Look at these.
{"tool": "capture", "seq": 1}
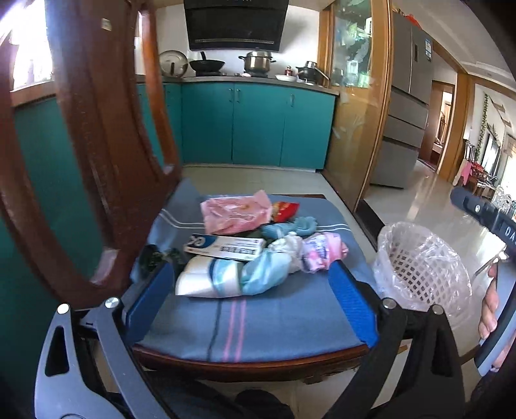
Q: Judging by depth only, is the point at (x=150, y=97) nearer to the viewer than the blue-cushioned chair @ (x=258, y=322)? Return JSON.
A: {"value": false}
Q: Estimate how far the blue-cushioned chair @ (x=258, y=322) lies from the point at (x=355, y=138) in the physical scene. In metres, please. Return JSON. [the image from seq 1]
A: {"value_m": 1.38}
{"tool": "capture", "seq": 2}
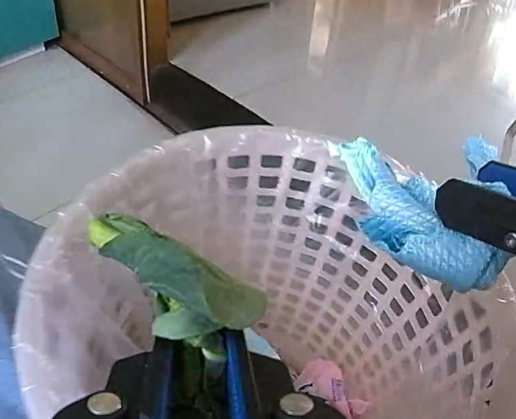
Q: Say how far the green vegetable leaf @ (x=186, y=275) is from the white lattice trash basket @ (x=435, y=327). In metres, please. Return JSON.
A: {"value_m": 0.23}
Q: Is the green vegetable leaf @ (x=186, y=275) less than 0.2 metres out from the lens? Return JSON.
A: {"value": true}
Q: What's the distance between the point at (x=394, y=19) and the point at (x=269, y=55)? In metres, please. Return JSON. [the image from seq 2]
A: {"value_m": 1.06}
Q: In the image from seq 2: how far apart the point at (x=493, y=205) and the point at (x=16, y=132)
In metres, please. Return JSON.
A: {"value_m": 1.22}
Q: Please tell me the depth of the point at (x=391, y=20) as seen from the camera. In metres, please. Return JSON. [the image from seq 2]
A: {"value_m": 2.07}
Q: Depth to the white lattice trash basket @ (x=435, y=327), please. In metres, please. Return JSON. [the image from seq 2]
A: {"value_m": 0.27}
